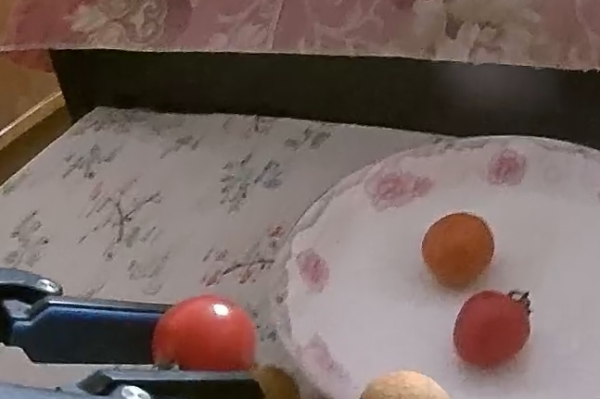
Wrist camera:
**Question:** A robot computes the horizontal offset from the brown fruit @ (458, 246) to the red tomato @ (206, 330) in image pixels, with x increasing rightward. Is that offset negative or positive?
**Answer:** Negative

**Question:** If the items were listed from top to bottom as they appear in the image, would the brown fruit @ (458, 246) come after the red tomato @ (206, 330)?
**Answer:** No

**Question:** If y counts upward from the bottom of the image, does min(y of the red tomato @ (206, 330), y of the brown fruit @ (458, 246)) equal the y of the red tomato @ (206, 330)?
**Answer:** Yes

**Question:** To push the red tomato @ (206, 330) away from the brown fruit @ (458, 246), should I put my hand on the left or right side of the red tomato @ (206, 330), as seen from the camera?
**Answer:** Right

